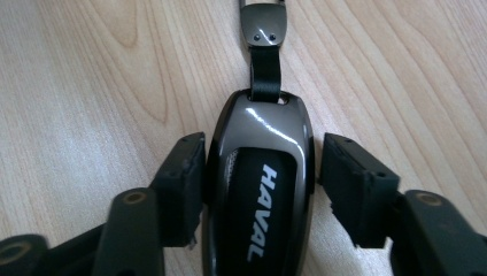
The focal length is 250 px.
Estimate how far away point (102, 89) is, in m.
0.11
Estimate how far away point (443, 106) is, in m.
0.11
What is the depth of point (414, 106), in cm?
11.2
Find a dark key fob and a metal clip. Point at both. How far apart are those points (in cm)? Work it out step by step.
Dark key fob: pixel (259, 188), depth ≈ 8.0 cm
Metal clip: pixel (262, 15), depth ≈ 10.8 cm
Offset in the image plane ≈ 6.9 cm
Depth offset = 10.8 - 8.0 = 2.8 cm
Straight-line distance = √(offset in the image plane² + depth offset²) = √(6.9² + 2.8²) = 7.4 cm
